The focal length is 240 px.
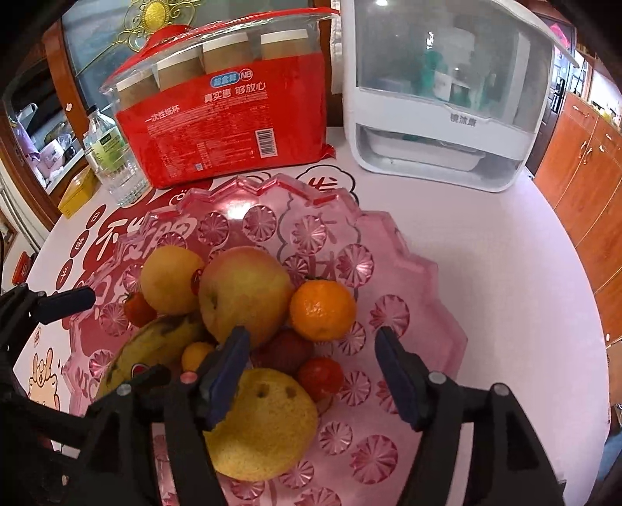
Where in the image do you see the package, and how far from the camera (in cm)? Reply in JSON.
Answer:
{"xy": [229, 128], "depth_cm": 24.3}

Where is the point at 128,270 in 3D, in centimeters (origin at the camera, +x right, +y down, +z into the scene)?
(-16.0, 0.2, 16.2)

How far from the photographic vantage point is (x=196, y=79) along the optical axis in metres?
0.181

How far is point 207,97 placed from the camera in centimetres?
20.2

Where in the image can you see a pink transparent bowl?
[408,272]

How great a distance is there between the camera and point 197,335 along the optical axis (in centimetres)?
16.1

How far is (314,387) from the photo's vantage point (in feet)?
0.415

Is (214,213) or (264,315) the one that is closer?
(264,315)

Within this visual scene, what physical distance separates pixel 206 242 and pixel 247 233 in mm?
39

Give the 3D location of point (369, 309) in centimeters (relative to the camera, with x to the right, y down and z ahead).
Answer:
(3.7, 2.7, 14.9)

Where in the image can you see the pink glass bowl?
(428, 272)

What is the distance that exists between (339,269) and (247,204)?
0.093 metres

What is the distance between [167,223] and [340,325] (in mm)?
166

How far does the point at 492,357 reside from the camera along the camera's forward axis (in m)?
0.150

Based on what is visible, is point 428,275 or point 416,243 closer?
point 428,275

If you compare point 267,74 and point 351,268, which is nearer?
point 351,268

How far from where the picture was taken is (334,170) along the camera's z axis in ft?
0.966

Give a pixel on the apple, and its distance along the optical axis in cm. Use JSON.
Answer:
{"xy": [243, 296], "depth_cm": 12.7}

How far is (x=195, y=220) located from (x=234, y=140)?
0.459 feet

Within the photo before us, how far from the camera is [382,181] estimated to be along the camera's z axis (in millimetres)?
276

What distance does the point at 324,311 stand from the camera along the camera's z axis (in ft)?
0.430
